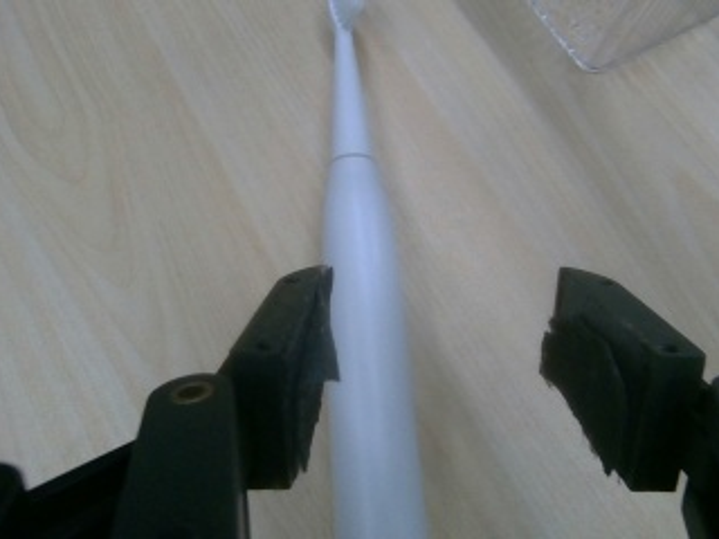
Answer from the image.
Q: From where this photo was taken, how far away is the spot at pixel (16, 403), in centimetres? Round it. Write numbers in words.
A: sixteen centimetres
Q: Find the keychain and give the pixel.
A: not in this picture
Q: Point to a toothbrush.
A: (365, 257)
Q: Work out how far the spot at pixel (502, 380) is from the camera's viewpoint. (Unit: centimetres) Round it. Write numbers in words.
A: sixteen centimetres
